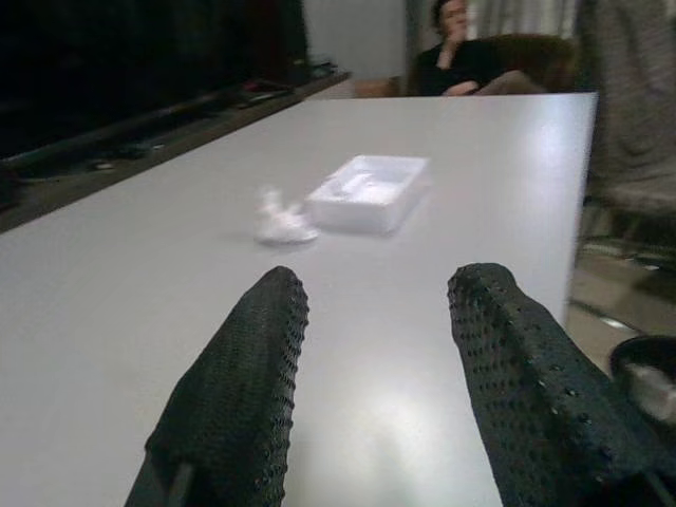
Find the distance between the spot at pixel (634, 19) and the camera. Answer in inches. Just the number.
42.3
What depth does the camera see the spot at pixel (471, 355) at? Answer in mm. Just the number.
88
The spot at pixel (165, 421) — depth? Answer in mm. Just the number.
61
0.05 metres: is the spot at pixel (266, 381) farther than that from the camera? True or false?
True.
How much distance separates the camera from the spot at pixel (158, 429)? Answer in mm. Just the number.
61
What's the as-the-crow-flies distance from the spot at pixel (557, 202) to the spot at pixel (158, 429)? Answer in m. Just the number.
0.485
